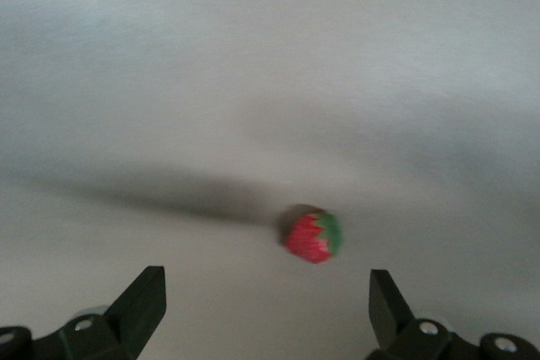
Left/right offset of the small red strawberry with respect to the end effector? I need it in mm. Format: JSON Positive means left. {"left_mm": -25}
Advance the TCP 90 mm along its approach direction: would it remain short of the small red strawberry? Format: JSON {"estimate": false}
